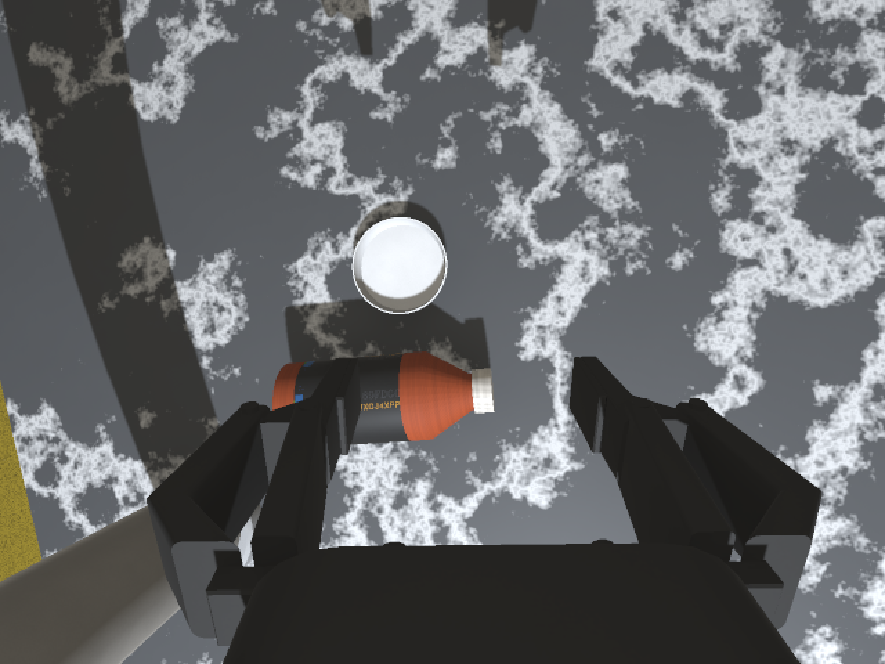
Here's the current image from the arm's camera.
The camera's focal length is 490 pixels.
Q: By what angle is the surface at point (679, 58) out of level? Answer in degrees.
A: about 0 deg
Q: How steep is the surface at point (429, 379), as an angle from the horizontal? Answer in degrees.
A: about 41 deg
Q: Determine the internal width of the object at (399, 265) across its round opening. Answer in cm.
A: about 7.0 centimeters
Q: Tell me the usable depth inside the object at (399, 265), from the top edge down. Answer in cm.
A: about 1.2 centimeters
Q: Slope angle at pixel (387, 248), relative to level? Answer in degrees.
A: about 0 deg
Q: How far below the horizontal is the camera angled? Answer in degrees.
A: about 83 deg
